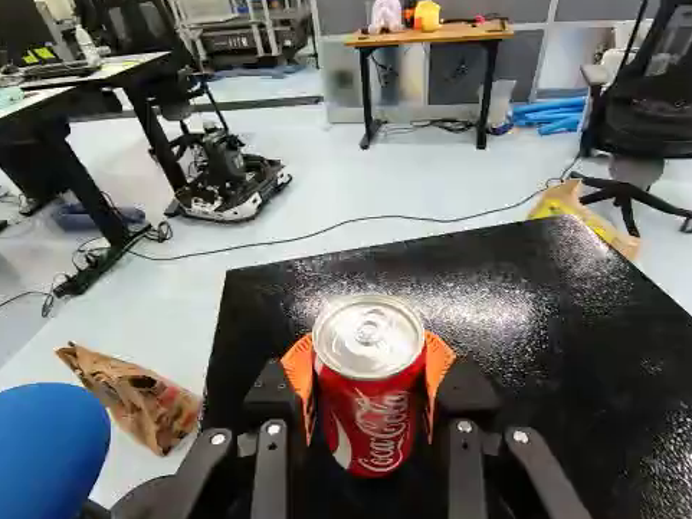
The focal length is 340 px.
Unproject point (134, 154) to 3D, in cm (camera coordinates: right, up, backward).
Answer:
(-184.4, 90.9, -318.6)

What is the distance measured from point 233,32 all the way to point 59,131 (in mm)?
4058

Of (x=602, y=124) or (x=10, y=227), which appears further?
(x=10, y=227)

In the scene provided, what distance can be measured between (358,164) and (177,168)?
117.8 centimetres

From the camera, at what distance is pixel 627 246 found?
1.20 m

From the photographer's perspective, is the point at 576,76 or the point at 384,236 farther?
the point at 576,76

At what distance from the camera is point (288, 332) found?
352 mm

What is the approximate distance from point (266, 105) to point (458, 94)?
81.47 inches

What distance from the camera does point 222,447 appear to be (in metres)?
0.12

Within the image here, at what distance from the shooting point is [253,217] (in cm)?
212.5

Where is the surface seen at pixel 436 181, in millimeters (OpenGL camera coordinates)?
(591, 500, -2246)

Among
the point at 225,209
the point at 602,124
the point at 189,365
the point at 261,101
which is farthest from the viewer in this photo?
the point at 261,101

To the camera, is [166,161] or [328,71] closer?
[166,161]

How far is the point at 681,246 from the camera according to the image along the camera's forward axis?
151.3 cm

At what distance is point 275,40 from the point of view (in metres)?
4.83

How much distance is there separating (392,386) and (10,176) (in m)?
3.46

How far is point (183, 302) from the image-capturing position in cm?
160.9

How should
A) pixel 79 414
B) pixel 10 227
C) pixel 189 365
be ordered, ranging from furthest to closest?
pixel 10 227
pixel 189 365
pixel 79 414

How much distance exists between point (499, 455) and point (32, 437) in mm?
691

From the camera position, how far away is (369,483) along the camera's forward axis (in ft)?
0.77

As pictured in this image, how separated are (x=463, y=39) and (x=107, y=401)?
100.91 inches

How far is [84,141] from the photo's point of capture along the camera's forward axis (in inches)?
142.19

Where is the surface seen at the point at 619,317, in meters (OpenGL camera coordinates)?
(0.268, -0.056, -0.316)
